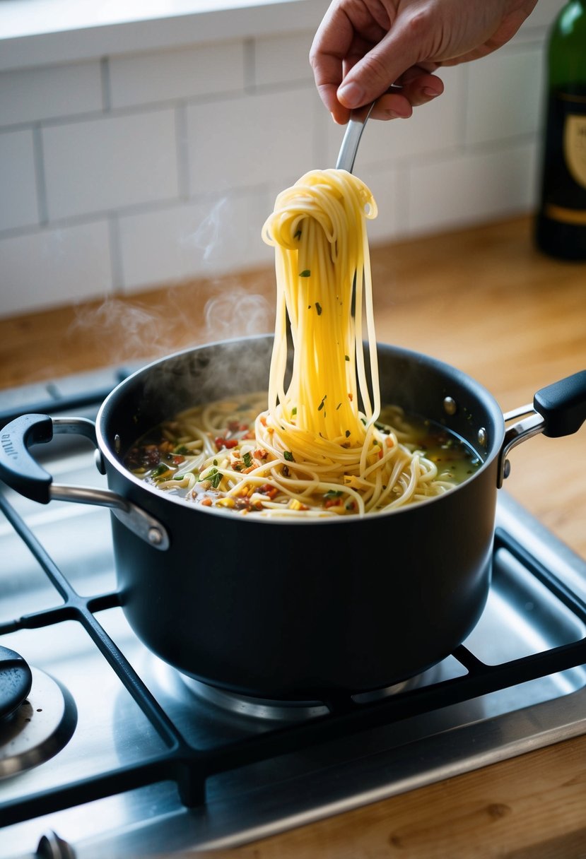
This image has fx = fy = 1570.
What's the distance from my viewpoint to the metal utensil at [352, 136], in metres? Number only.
0.90
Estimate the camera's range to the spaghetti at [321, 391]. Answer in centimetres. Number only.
94
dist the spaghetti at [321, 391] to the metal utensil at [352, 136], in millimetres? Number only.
152
